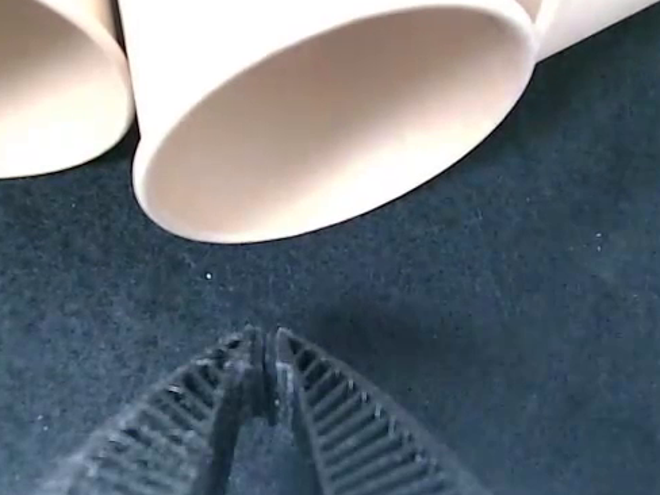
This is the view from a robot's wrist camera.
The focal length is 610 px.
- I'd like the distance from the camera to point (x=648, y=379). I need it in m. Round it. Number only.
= 0.15
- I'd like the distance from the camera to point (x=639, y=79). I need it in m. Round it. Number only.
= 0.16
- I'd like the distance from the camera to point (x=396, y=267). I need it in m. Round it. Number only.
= 0.15
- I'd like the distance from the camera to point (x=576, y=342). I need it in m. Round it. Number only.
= 0.15
